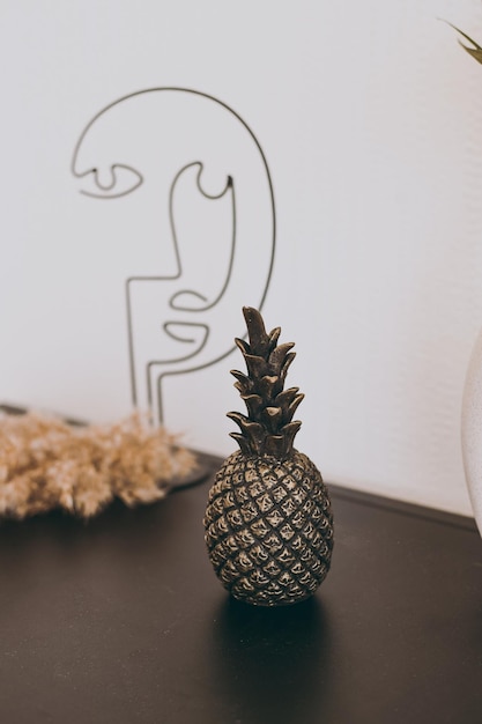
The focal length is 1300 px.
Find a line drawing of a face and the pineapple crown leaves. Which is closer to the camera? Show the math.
Line drawing of a face: pixel (187, 230), depth ≈ 124.1 cm
Pineapple crown leaves: pixel (265, 392), depth ≈ 89.2 cm
Comparison: 89.2 < 124.1
Closer: pineapple crown leaves
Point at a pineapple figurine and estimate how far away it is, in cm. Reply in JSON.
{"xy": [268, 487], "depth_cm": 88.4}
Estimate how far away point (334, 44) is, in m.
1.094
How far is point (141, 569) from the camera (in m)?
0.978
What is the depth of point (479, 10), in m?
1.007
